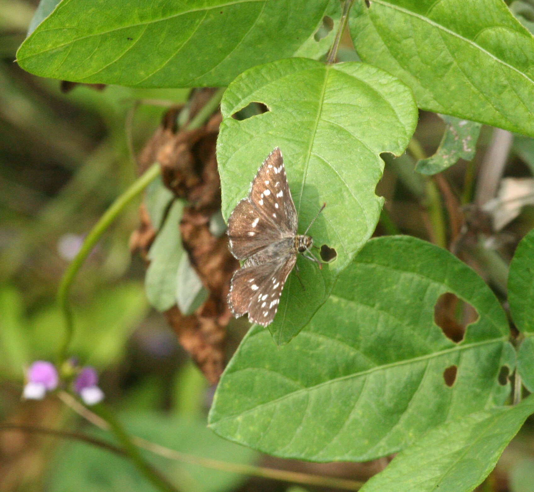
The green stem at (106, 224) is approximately 2 mm in width.
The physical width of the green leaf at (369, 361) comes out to 28 mm.
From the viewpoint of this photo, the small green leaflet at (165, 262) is 189 mm away.
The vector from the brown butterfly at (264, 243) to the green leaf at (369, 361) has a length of 26 mm.
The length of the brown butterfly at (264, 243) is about 28 mm.
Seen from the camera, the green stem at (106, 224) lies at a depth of 184 mm.
